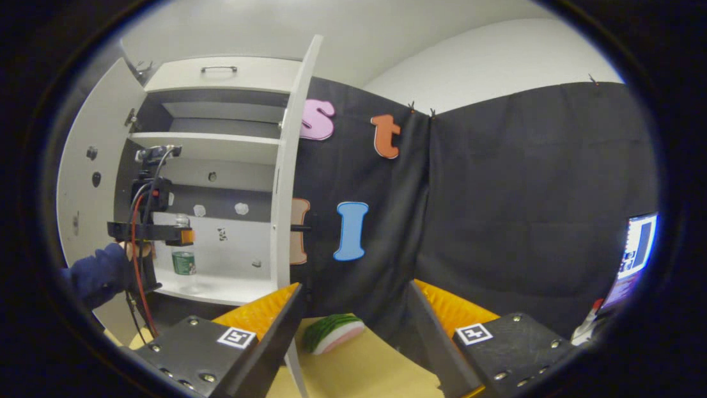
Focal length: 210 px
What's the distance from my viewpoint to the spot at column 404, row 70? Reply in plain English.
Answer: Roughly 62.1 inches from the viewpoint.
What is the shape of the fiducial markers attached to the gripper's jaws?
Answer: The markers are square.
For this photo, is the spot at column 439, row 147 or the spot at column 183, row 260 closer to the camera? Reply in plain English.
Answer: Looks like the spot at column 183, row 260.
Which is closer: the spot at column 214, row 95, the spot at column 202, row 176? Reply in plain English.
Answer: Should be the spot at column 214, row 95.
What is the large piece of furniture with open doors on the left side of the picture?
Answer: It is a white cabinet with shelves.
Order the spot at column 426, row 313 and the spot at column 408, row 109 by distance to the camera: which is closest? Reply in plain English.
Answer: The spot at column 426, row 313 is the nearer one.
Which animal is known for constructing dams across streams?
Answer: The beaver
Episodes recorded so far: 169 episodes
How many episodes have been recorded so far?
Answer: 169 episodes
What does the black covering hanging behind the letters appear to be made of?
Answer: It appears to be made of fabric.
